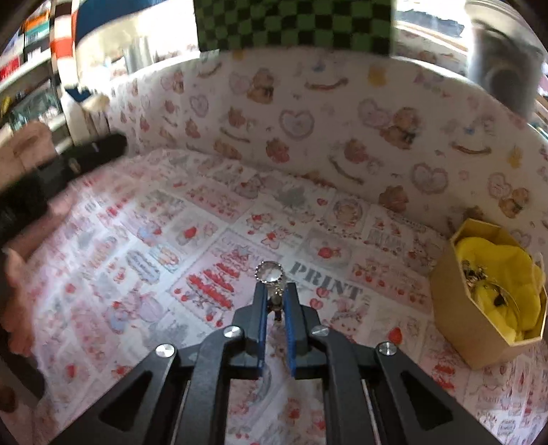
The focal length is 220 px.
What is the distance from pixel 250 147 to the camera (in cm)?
24.3

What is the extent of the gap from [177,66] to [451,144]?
311 mm

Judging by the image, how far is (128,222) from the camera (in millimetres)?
189

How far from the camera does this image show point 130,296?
0.132 metres

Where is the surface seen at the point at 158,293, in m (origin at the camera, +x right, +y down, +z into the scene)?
(-0.084, 0.050, 0.138)

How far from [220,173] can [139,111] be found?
237mm

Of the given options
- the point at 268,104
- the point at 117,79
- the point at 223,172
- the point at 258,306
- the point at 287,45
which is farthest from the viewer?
the point at 117,79

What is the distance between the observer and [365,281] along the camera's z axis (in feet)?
0.471

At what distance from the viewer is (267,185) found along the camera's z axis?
0.735ft

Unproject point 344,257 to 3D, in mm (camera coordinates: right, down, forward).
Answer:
(54, 27, 160)

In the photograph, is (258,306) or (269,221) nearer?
(258,306)

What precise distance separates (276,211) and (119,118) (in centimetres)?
44.5

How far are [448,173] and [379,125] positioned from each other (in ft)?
0.239

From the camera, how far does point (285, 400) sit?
89 millimetres

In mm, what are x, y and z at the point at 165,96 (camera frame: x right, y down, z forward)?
(-157, -185, 252)

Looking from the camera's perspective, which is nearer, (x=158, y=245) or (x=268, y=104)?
(x=158, y=245)

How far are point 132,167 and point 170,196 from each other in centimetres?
15.9

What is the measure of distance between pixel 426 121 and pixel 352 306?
0.492ft

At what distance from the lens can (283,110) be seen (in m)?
0.191

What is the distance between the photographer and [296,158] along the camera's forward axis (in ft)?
0.731

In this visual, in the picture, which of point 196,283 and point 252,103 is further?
point 252,103

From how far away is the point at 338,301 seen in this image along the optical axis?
0.133m

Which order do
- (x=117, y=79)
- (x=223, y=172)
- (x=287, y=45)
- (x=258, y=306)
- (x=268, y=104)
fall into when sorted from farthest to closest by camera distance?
1. (x=117, y=79)
2. (x=223, y=172)
3. (x=268, y=104)
4. (x=287, y=45)
5. (x=258, y=306)
